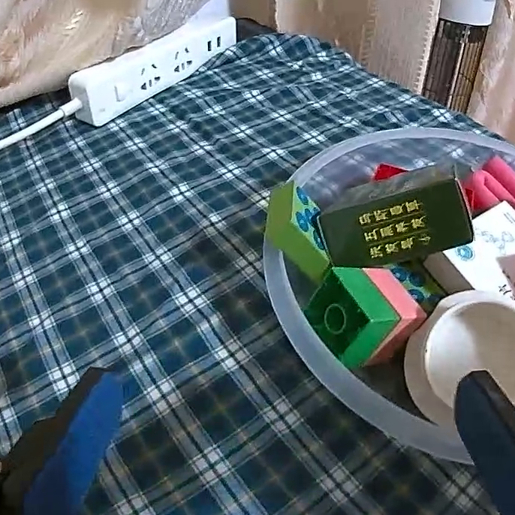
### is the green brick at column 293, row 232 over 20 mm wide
yes

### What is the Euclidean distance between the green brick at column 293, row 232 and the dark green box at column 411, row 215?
roughly 52 mm

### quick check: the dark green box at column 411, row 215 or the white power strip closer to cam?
the dark green box

